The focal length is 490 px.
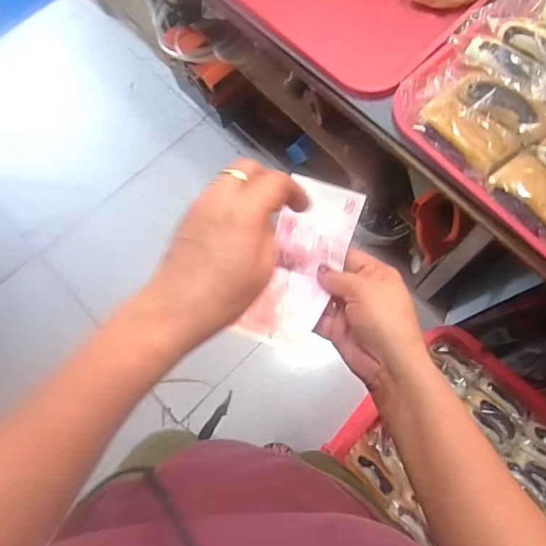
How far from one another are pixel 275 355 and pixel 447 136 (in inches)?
29.97

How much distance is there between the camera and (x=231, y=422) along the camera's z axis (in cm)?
117.0

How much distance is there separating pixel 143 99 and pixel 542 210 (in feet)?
3.869

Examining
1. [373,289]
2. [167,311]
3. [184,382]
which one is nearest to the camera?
[167,311]

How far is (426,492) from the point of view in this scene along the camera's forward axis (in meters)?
0.327

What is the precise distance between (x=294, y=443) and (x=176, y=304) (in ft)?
3.140

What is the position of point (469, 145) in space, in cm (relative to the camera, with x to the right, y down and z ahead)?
(21.5, -14.0, 52.2)

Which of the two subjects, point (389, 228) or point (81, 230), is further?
point (81, 230)

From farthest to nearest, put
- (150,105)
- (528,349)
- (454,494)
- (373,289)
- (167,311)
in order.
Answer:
(150,105) > (528,349) > (373,289) > (454,494) > (167,311)

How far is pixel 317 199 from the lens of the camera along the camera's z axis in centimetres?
40.8

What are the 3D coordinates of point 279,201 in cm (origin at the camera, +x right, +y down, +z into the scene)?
(0.5, -4.6, 30.9)

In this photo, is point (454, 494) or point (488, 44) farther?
point (488, 44)

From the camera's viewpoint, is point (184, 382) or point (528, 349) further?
point (184, 382)

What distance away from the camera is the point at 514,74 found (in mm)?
486

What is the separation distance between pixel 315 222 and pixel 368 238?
2.725 feet

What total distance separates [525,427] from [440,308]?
1.243 feet

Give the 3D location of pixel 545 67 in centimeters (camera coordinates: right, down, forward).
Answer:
(28.1, -21.2, 48.3)

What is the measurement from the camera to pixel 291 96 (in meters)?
0.941

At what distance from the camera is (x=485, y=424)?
86.3 centimetres

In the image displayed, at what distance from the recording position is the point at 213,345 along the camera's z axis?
3.957 feet

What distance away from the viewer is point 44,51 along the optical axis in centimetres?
142.7

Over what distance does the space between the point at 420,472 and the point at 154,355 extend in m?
0.193

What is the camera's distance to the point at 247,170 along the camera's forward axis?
0.318m
